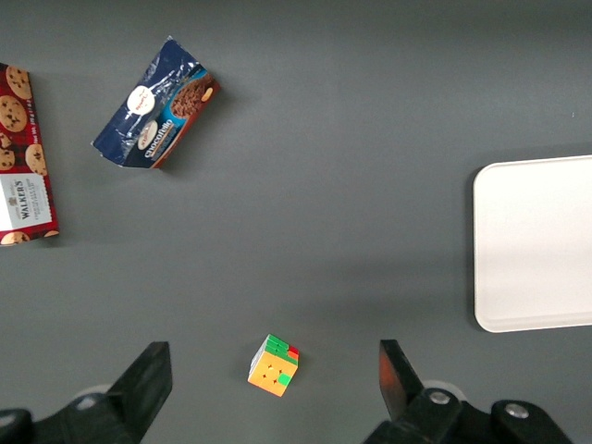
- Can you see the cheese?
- No.
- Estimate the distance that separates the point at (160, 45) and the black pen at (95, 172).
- Not found.
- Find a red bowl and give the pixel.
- Red bowl not visible.
